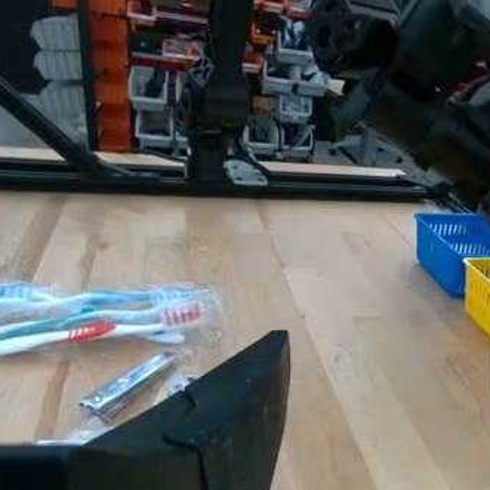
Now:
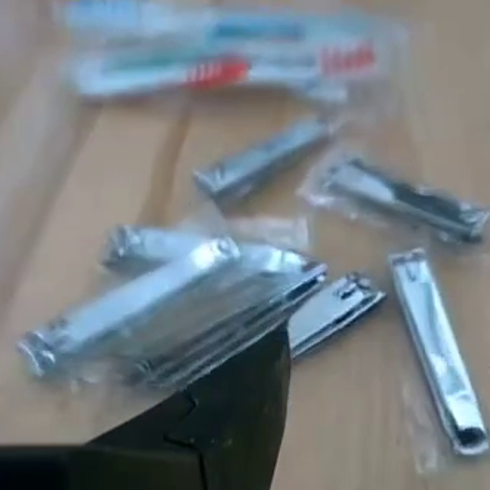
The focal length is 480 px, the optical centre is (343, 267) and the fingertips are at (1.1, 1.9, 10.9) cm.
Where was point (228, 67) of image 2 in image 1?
[99, 325]
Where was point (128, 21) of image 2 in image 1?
[20, 303]
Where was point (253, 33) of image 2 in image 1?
[115, 302]
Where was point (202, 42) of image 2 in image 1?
[78, 311]
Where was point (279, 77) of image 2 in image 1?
[136, 330]
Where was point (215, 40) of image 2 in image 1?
[87, 309]
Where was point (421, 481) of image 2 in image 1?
out of view
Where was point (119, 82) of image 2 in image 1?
[13, 342]
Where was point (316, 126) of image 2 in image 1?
[164, 358]
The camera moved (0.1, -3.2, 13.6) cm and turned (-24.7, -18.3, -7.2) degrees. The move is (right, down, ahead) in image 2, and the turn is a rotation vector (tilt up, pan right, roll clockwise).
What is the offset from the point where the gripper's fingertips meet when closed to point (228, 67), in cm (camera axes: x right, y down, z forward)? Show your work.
Same point in image 1: (99, 325)
Lens distortion: small
With the camera's turn undone = (99, 325) rotated by (24.7, 18.3, 7.2) degrees = (272, 96)
Disparity in x = 272 − 228 = 44 px
Pixels from centre = 272 − 343 = -71 px
Depth = (focal length × move right − pixels from centre × move ahead) ÷ disparity = (480 × 0.1 − (-71) × 13.6) ÷ 44 = (48 − (-965.6)) ÷ 44 = 1013.6 ÷ 44 = 23.0 cm
Right of the camera = (x − centre x) × depth ÷ focal length = (228 − 343) × 23.0 ÷ 480 = -5.5 cm
Down from the camera = (y − centre y) × depth ÷ focal length = (67 − 267) × 23.0 ÷ 480 = -9.6 cm
From the fingertips = (right, down, depth) − fingertips = (-5.5, -9.6, 23.0) − (1.1, 1.9, 10.9) = (-6.6, -11.5, 12.1) cm
Is that point where the fingertips would close? no
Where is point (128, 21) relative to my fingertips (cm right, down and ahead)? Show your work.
Same point in image 1: (20, 303)
Lens distortion: small
With the camera's turn undone = (20, 303) rotated by (24.7, 18.3, 7.2) degrees = (206, 68)
Disparity in x = 206 − 128 = 78 px
Pixels from centre = 206 − 343 = -137 px
Depth = (focal length × move right − pixels from centre × move ahead) ÷ disparity = (480 × 0.1 − (-137) × 13.6) ÷ 78 = (48 − (-1863.2)) ÷ 78 = 1911.2 ÷ 78 = 24.5 cm
Right of the camera ≈ -11.1 cm
Down from the camera ≈ -12.7 cm
From the fingertips = (right, down, depth) − fingertips = (-11.1, -12.7, 24.5) − (1.1, 1.9, 10.9) = (-12.2, -14.6, 13.6) cm
Is that point where the fingertips would close? no
